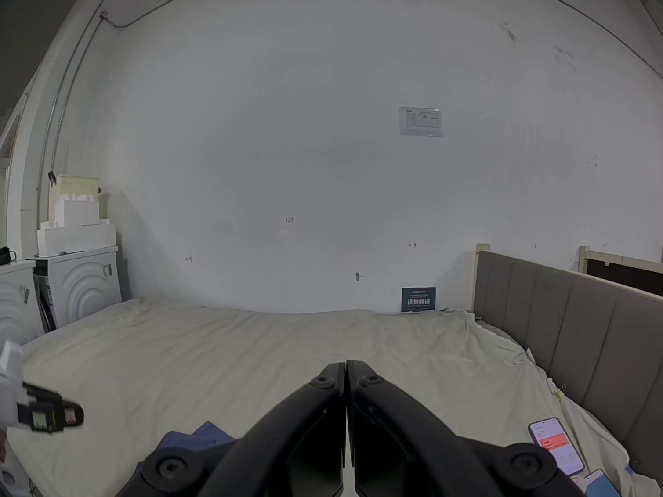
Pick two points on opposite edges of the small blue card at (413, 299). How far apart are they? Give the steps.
Physical size: about 17.6 cm
Endpoints: (401, 300), (435, 298)
Size in the image = sqrt((435 - 401)^2 + (300 - 298)^2) = 34 px
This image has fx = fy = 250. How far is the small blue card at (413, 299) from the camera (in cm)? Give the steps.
Distance from the camera = focal length * physical size / size in the image = 250 * 17.6 / 34 = 129.4 cm
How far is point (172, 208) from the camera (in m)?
1.241
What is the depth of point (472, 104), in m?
1.095
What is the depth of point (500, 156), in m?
1.122
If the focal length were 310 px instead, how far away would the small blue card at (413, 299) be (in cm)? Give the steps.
Distance from the camera = focal length * physical size / size in the image = 310 * 17.6 / 34 = 160.5 cm
